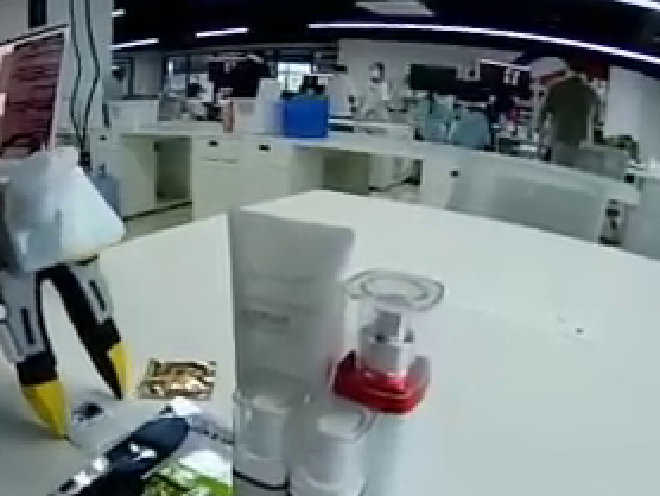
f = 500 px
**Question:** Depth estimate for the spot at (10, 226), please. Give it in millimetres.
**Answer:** 266 millimetres

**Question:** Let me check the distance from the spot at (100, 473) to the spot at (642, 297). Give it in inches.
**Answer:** 32 inches

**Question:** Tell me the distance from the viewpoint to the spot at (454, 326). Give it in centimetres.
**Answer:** 56 centimetres

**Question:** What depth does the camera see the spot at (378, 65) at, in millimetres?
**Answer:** 5300 millimetres

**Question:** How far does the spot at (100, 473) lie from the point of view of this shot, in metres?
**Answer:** 0.28 metres

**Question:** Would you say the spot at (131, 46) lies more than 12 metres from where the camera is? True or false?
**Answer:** false

